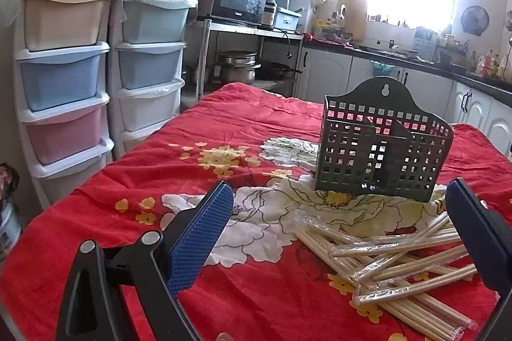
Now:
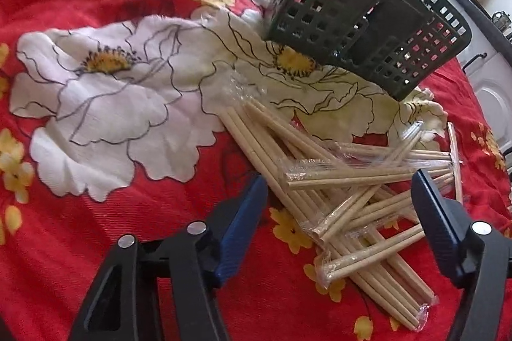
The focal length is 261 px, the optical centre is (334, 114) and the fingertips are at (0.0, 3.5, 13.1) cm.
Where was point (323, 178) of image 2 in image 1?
[356, 250]
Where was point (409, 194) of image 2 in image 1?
[434, 255]
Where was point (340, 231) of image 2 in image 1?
[372, 278]
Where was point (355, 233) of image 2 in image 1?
[385, 280]
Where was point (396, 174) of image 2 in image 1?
[420, 243]
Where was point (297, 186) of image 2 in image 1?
[337, 255]
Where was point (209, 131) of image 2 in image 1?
[288, 240]
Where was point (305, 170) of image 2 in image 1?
[344, 248]
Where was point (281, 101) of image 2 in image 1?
[331, 221]
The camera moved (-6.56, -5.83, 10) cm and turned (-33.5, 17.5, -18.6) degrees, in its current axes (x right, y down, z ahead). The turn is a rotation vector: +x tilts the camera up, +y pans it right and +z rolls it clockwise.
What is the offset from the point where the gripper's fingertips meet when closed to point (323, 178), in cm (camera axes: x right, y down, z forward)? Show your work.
Match in image 1: (356, 250)
Lens distortion: too large to triangulate
Depth: about 14.4 cm
Right of the camera = (x - centre x) * depth / focal length = (323 - 334) * 14.4 / 261 = -0.6 cm
Down from the camera = (y - centre y) * depth / focal length = (178 - 114) * 14.4 / 261 = 3.5 cm
From the fingertips = (right, down, depth) - fingertips = (-0.6, 3.5, 14.4) - (0.0, 3.5, 13.1) = (-0.6, 0.0, 1.3) cm
Between the fingers? maybe
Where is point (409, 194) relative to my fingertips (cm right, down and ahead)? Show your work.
Match in image 1: (434, 255)
Lens distortion: too large to triangulate
Depth: about 19.8 cm
Right of the camera: about 6.0 cm
Down from the camera: about 6.4 cm
From the fingertips = (right, down, depth) - fingertips = (6.0, 6.4, 19.8) - (0.0, 3.5, 13.1) = (6.0, 2.9, 6.7) cm
Between the fingers? no
